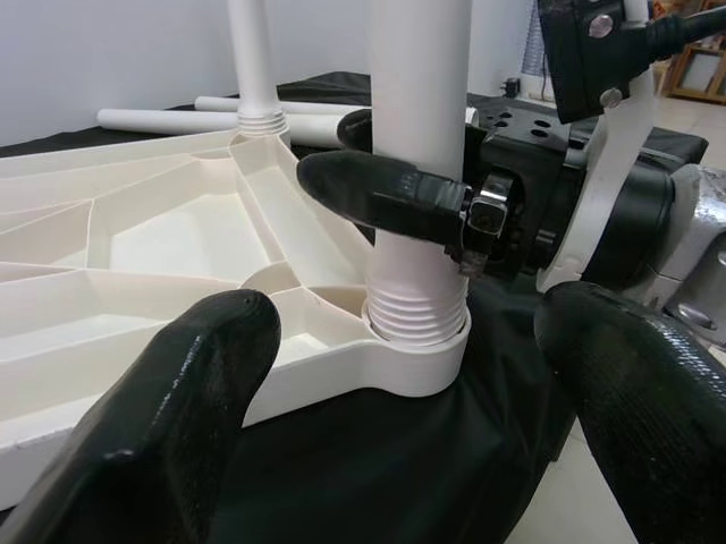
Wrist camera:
I want to know how far the surface at (613, 186) is from the camera.
Options: 4.2 centimeters | 6.2 centimeters | 9.1 centimeters | 13.5 centimeters
=> 13.5 centimeters
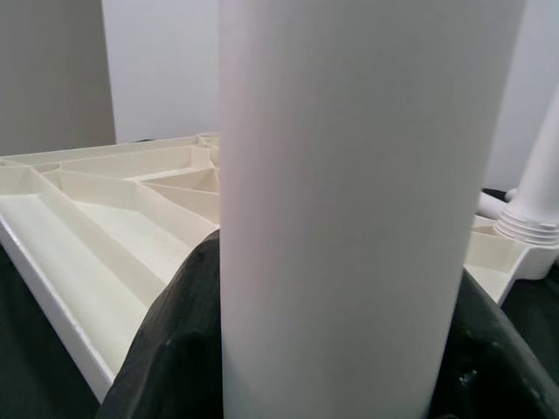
I want to know how far the surface at (283, 397) is from the camera.
Options: 10.3 centimeters | 5.5 centimeters
=> 5.5 centimeters
